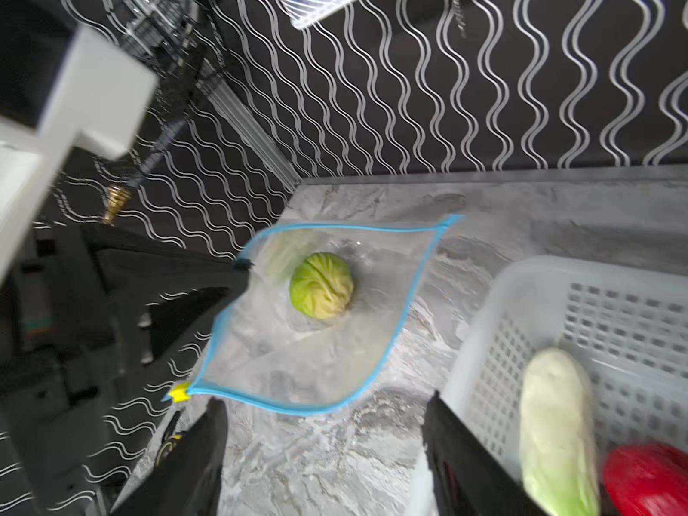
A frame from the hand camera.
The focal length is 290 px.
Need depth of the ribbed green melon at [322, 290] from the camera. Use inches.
roughly 16.1 in
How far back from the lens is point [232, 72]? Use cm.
roughly 55.9 cm
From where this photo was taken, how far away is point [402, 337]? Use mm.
roughly 393 mm
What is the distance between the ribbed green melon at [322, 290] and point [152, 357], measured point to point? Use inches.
roughly 11.0 in
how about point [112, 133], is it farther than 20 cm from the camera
no
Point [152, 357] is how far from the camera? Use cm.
roughly 13.7 cm
